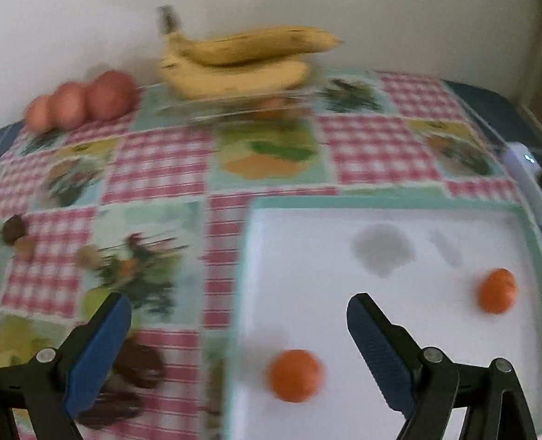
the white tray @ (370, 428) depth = 6.0 inches
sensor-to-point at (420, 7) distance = 12.0 inches
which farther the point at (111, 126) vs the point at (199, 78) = the point at (111, 126)
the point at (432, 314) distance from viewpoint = 7.7 inches
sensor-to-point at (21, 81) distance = 13.3 inches
